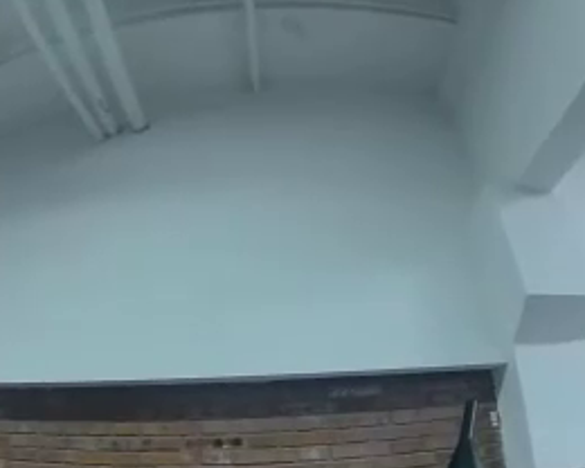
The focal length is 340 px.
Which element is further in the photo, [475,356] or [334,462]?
[475,356]

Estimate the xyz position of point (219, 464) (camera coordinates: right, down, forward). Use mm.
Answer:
(-291, 804, 1029)

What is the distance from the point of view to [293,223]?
57.60 inches

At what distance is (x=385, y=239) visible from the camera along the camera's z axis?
1.41 m

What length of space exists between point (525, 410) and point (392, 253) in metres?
0.80

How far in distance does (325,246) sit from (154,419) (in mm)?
961

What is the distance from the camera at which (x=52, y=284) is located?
1.36 m

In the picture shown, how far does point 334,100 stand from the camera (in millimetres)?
1977

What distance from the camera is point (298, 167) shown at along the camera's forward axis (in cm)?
165.3

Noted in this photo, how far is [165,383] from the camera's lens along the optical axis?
1.13 m

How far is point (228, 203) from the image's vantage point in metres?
1.54

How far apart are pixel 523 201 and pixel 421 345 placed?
0.76 metres

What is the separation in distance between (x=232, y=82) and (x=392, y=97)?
2.987 feet

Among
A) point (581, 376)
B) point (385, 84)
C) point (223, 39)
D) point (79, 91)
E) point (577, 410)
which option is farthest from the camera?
point (385, 84)

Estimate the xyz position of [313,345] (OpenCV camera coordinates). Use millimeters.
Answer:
(72, 387, 1155)

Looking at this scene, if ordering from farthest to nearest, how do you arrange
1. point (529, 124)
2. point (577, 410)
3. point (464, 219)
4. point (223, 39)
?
point (223, 39)
point (464, 219)
point (529, 124)
point (577, 410)

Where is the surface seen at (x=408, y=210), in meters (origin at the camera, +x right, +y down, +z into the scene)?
(0.505, -0.120, 1.499)

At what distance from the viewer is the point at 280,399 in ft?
3.83

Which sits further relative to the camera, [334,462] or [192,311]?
[192,311]

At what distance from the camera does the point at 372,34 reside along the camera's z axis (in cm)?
184.8

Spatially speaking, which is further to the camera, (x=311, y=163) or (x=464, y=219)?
(x=311, y=163)

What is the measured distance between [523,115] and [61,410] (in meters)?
2.23

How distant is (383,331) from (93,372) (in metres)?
1.10
